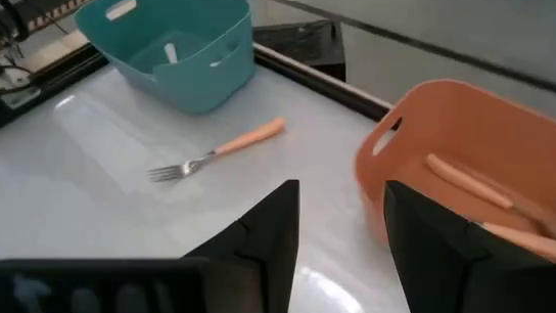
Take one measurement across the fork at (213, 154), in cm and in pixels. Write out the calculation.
True span ≈ 20.8 cm
Edge pixels: (151, 180), (284, 126)
Span in the image = √((284 - 151)² + (180 - 126)²) = 144 px
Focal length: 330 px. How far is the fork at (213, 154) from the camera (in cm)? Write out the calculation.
Depth = focal length × true span / span in the image = 330 × 20.8 / 144 = 47.7 cm
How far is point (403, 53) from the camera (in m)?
1.843
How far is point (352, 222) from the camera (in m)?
0.420
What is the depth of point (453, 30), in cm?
186.5
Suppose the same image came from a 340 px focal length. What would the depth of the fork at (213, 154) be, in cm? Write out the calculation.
Depth = focal length × true span / span in the image = 340 × 20.8 / 144 = 49.1 cm
